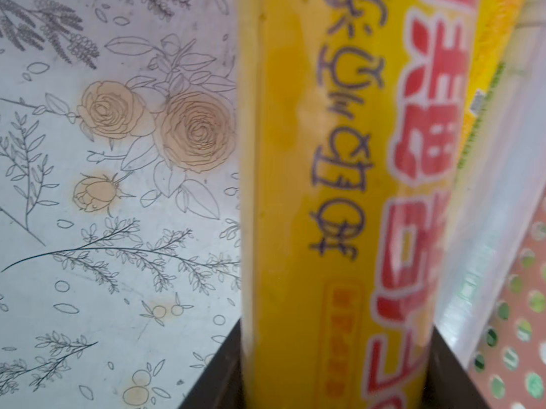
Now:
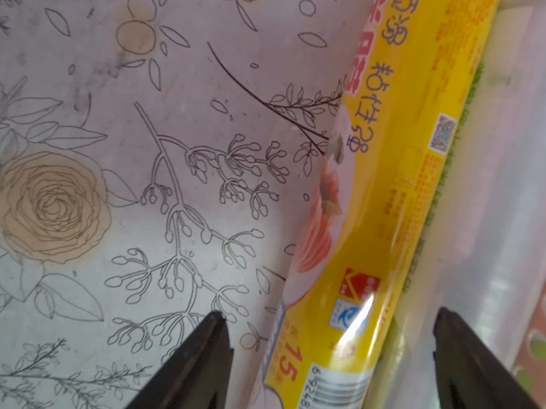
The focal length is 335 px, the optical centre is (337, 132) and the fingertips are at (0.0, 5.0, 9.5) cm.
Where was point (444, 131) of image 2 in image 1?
[477, 101]
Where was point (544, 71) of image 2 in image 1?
[544, 69]
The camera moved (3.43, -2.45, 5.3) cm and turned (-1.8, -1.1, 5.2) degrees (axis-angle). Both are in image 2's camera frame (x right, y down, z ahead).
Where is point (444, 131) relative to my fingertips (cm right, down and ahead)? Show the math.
Same point in image 1: (477, 101)
Lens distortion: small
Corrected for the turn = (477, 101) rotated by (1.8, 1.1, -5.2) degrees = (481, 77)
Disparity in y = 77 − 131 = -54 px
Pixels from centre = 77 − 132 = -55 px
Depth = (focal length × move down − pixels from centre × move ahead) / disparity = (335 × (-2.45) − (-55) × 5.3) / (-54) = (-820.75 − (-291.5)) / (-54) = -529.25 / (-54) = 9.8 cm
Right of the camera = (x − centre x) × depth / focal length = (444 − 337) × 9.8 / 335 = 3.1 cm
Down from the camera = (y − centre y) × depth / focal length = (131 − 132) × 9.8 / 335 = 0.0 cm
From the fingertips = (right, down, depth) − fingertips = (3.1, 0.0, 9.8) − (0.0, 5.0, 9.5) = (3.1, -5.0, 0.3) cm
Between the fingers? no
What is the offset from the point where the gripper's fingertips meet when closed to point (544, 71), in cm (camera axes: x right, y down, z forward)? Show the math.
Same point in image 1: (544, 69)
Lens distortion: small
Corrected for the turn = (544, 69) rotated by (1.8, 1.1, -5.2) degrees = (547, 38)
Disparity in y = 38 − 71 = -33 px
Pixels from centre = 38 − 132 = -94 px
Depth = (focal length × move down − pixels from centre × move ahead) / disparity = (335 × (-2.45) − (-94) × 5.3) / (-33) = (-820.75 − (-498.2)) / (-33) = -322.55 / (-33) = 9.8 cm
Right of the camera = (x − centre x) × depth / focal length = (544 − 337) × 9.8 / 335 = 6.1 cm
Down from the camera = (y − centre y) × depth / focal length = (71 − 132) × 9.8 / 335 = -1.8 cm
From the fingertips = (right, down, depth) − fingertips = (6.1, -1.8, 9.8) − (0.0, 5.0, 9.5) = (6.1, -6.8, 0.3) cm
Between the fingers? no
